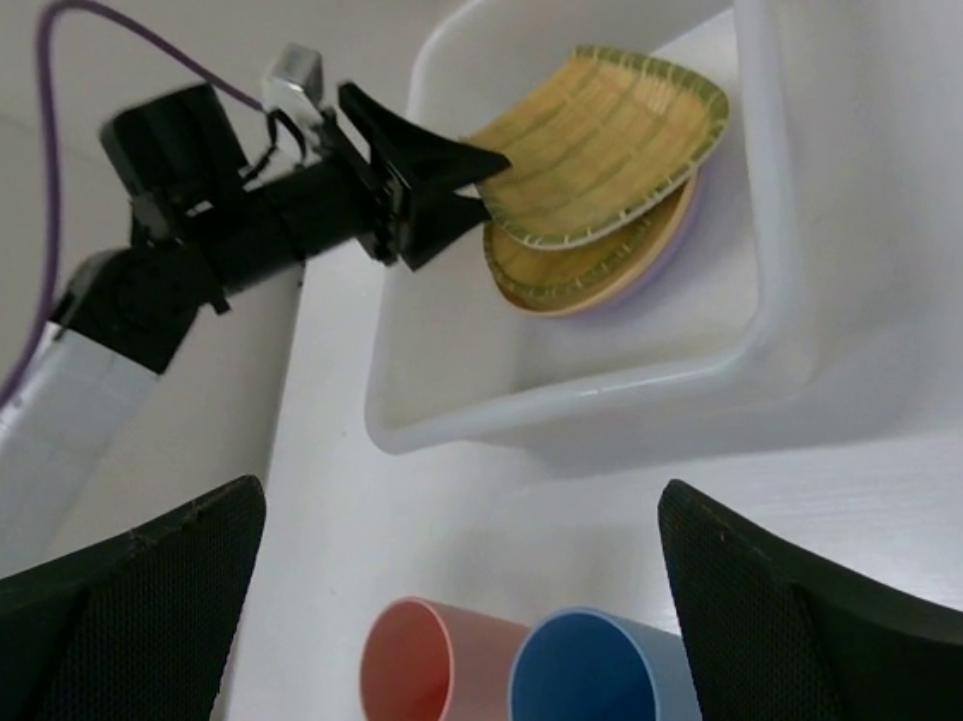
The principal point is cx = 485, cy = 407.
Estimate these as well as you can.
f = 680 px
Input: Determine where the blue cup lies with respect to the gripper's fingertips, reporting x, y, z in cm with camera axes x right, y down, z forward.
Output: (7.1, 15.1, 21.6)
